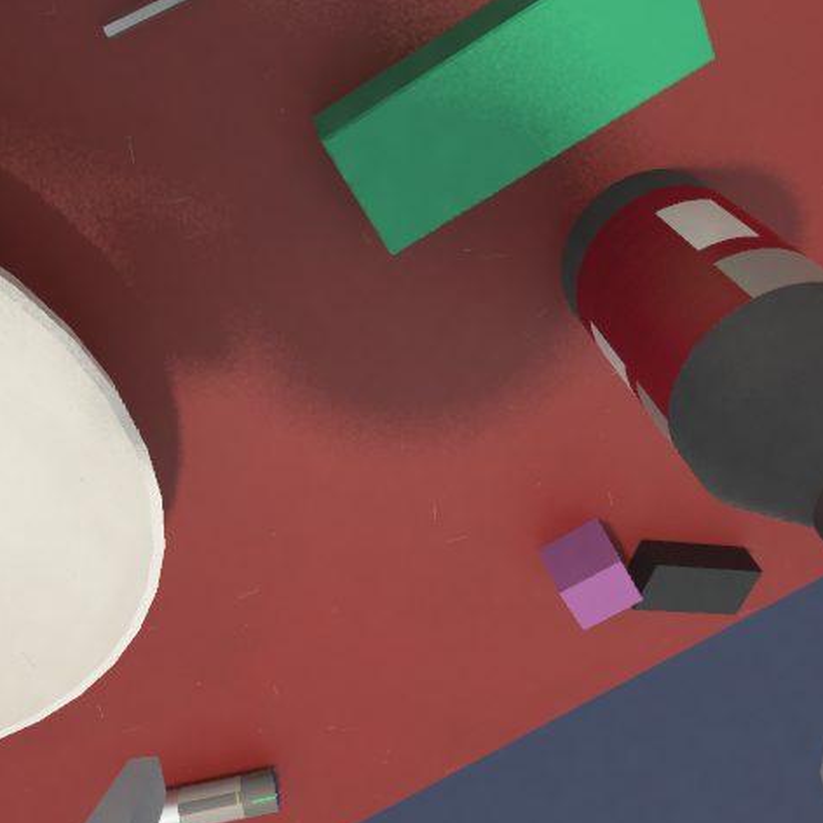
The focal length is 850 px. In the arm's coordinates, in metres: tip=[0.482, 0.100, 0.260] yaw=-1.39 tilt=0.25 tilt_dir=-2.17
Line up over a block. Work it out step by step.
Block: pixel (503, 100)
Going straight down, the gripper lands at: (358, 313)
Error right in the picture ≈ 0.039 m
Error up in the picture ≈ 0.066 m
Picture right, in the arm's axes = (cos(yaw), sin(yaw)) = (cos(-1.39), sin(-1.39)) = (0.180, -0.984)
Picture up, in the arm's axes = (-sin(yaw), cos(yaw)) = (0.984, 0.180)
Move = error right × picture right + error up × picture up = 0.039 × (0.180, -0.984) + 0.066 × (0.984, 0.180) = (0.072, -0.026) m
New position = tip + move = (0.482, 0.100) + (0.072, -0.026) = (0.554, 0.074) m
Distance to move = √(0.072² + (-0.026)²) = 0.077 m
Lined up before the move (within 0.02 m)? 0.077 ≥ 0.02, so no
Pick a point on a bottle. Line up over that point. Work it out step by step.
Bottle: pixel (771, 377)
Going straight down, the gripper lands at: (358, 313)
Error right in the picture ≈ 0.077 m
Error up in the picture ≈ 0.027 m (measured in the arm's xy plane; from this camera angle, the point appears below the landing spot)
Picture right, in the arm's axes = (cos(yaw), sin(yaw)) = (cos(-1.39), sin(-1.39)) = (0.180, -0.984)
Picture up, in the arm's axes = (-sin(yaw), cos(yaw)) = (0.984, 0.180)
Move = error right × picture right + error up × picture up = 0.077 × (0.180, -0.984) + 0.027 × (0.984, 0.180) = (0.040, -0.071) m
New position = tip + move = (0.482, 0.100) + (0.040, -0.071) = (0.522, 0.029) m
Distance to move = √(0.040² + (-0.071)²) = 0.081 m
Lined up before the move (within 0.02 m)? 0.081 ≥ 0.02, so no
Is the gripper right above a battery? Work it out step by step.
Battery: pixel (220, 802)
Going straight down, the gripper lands at: (358, 313)
Error right in the picture ≈ -0.078 m
Error up in the picture ≈ -0.223 m
Picture right, in the arm's axes = (cos(yaw), sin(yaw)) = (cos(-1.39), sin(-1.39)) = (0.180, -0.984)
Picture up, in the arm's axes = (-sin(yaw), cos(yaw)) = (0.984, 0.180)
Move = error right × picture right + error up × picture up = -0.078 × (0.180, -0.984) + (-0.223) × (0.984, 0.180) = (-0.233, 0.037) m
New position = tip + move = (0.482, 0.100) + (-0.233, 0.037) = (0.249, 0.137) m
Distance to move = √((-0.233)² + 0.037²) = 0.236 m
Lined up (within 0.02 m)? 0.236 ≥ 0.02, so no
